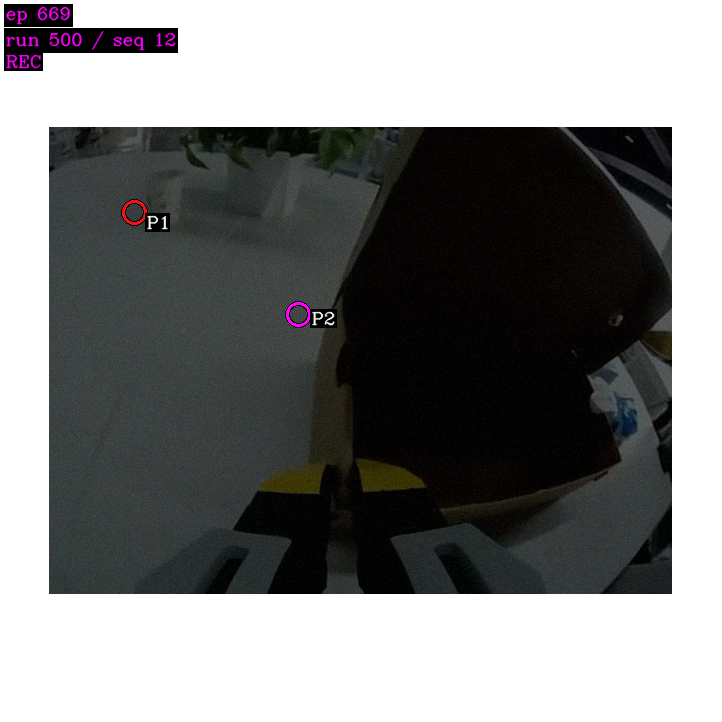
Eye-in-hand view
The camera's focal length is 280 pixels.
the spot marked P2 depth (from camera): 29.4 cm
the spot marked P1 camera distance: 33.3 cm
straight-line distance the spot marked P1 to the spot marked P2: 40.9 cm
